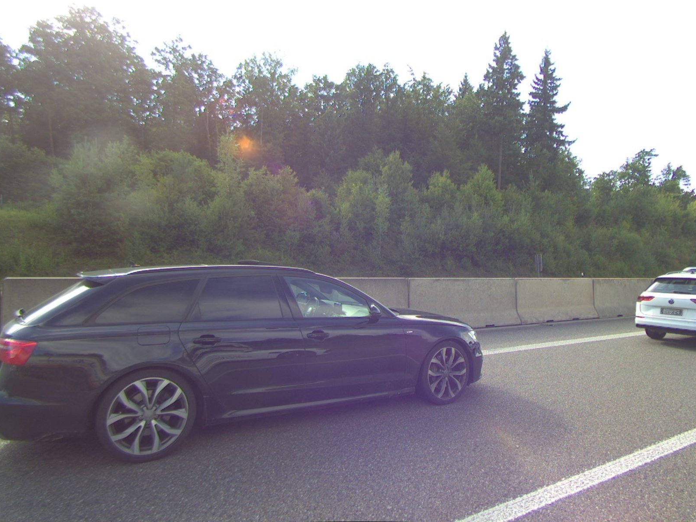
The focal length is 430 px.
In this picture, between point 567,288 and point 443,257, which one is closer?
point 567,288

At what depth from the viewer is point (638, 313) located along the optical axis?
8448mm

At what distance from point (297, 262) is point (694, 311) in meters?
25.5

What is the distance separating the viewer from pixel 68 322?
122 inches

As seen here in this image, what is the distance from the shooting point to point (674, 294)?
7962 mm

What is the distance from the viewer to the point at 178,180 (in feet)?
99.8

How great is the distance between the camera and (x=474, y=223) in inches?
1542

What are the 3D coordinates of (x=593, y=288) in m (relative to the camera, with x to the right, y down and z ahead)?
(7.57, 0.82, 12.96)

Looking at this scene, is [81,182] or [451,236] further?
[451,236]

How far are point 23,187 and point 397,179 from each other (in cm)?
3036

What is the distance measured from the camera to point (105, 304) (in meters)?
3.36

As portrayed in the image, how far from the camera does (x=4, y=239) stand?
2398 centimetres

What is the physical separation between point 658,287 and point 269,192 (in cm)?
2704

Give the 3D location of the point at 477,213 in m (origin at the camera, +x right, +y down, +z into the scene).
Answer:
(12.37, -4.35, 40.38)

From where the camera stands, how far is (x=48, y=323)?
3.06m

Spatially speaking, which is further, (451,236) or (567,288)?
(451,236)

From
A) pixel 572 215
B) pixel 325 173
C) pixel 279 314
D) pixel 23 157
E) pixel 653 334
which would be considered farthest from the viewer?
pixel 572 215

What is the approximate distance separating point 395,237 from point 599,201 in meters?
47.4

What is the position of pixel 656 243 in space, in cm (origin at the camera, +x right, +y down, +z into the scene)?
(4304, -234, 5828)

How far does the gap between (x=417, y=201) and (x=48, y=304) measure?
40183 mm

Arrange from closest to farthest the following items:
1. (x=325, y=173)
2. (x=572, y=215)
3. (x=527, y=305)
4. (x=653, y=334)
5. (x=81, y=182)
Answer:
(x=653, y=334), (x=527, y=305), (x=81, y=182), (x=325, y=173), (x=572, y=215)

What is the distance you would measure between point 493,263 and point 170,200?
2898 centimetres

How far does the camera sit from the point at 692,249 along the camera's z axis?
6322 centimetres
